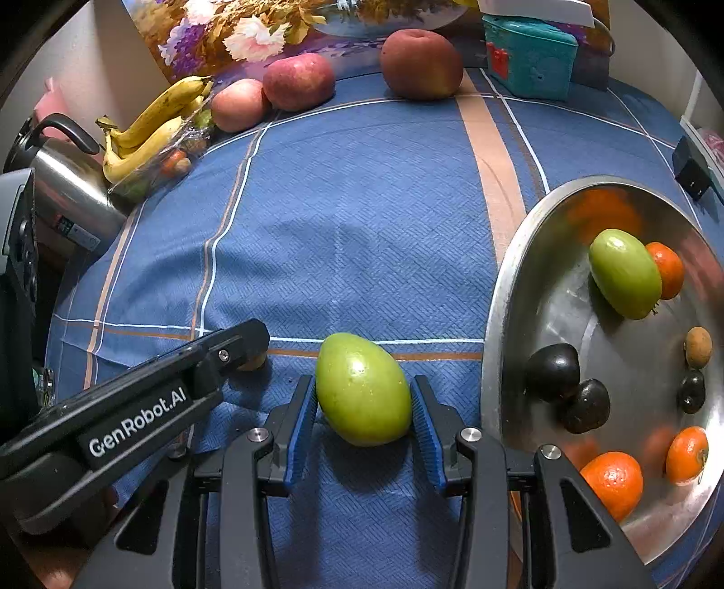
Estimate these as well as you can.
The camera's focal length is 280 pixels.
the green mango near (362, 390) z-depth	4.0 inches
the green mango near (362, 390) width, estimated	1.5 inches
